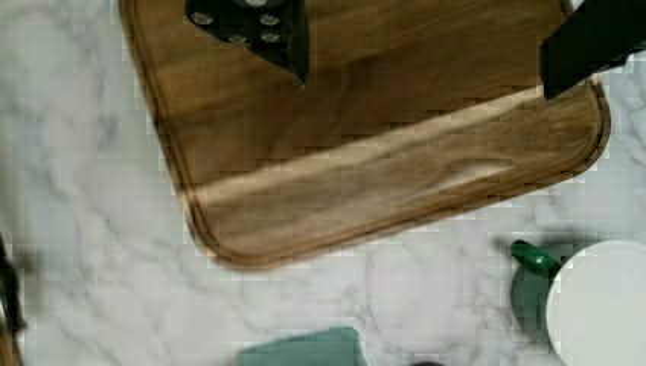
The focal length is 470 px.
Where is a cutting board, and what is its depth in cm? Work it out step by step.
Position in the image: (366, 144)
Edges: (159, 135), (608, 135)
Size in pixels = 608 - 159 = 449 px
Physical size: about 40.7 cm
Distance from the camera = focal length * physical size / size in pixels = 470 * 40.7 / 449 = 42.6 cm
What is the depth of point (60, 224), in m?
0.42
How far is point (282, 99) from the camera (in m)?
0.42
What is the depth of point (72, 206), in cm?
42.2
